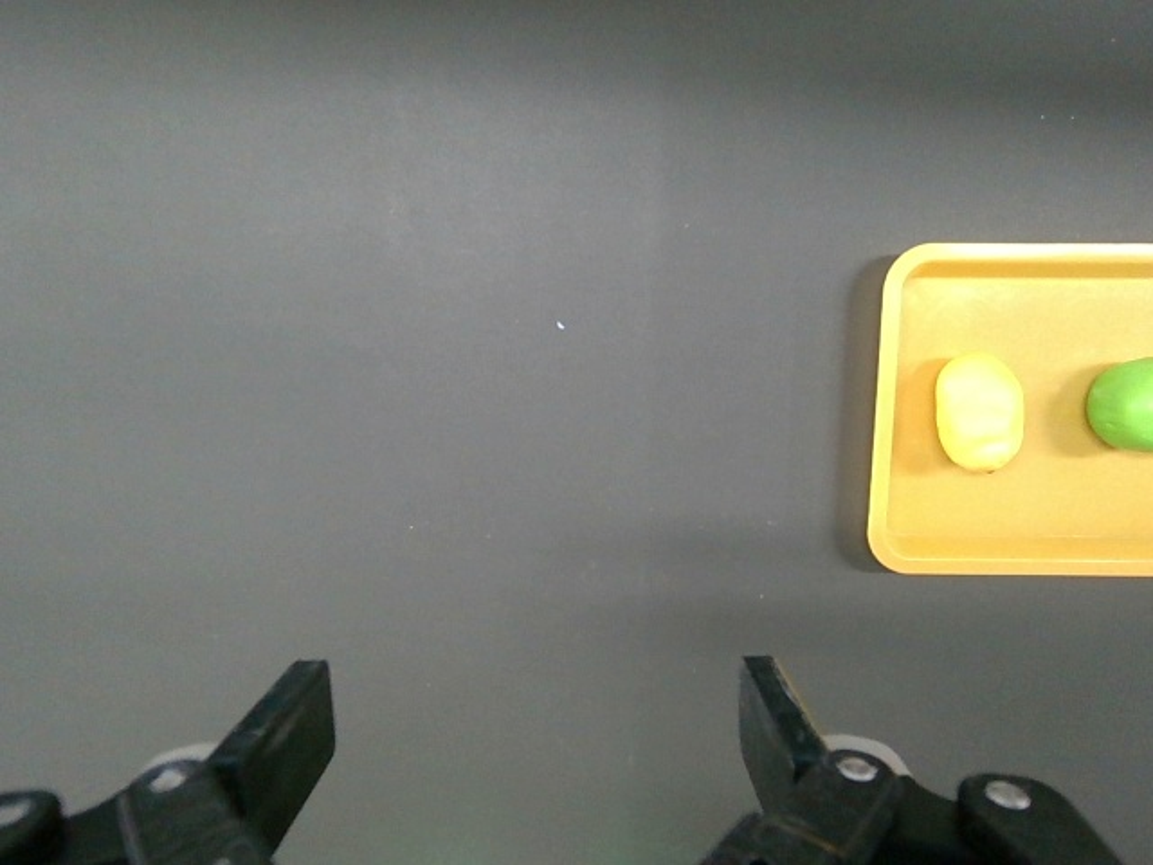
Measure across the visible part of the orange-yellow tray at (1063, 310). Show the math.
Physical size ~ 26.4 cm
Edges: (1010, 574), (1013, 246)
Size in pixels = sqrt((1013 - 1010)**2 + (574 - 246)**2) = 328 px
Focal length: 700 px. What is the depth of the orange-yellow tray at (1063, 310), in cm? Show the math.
Distance = focal length * physical size / size in pixels = 700 * 26.4 / 328 = 56.3 cm
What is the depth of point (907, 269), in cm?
53.7
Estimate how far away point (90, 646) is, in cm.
63.1
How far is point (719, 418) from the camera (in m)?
0.59
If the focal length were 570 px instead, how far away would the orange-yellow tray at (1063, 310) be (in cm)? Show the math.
Distance = focal length * physical size / size in pixels = 570 * 26.4 / 328 = 45.9 cm
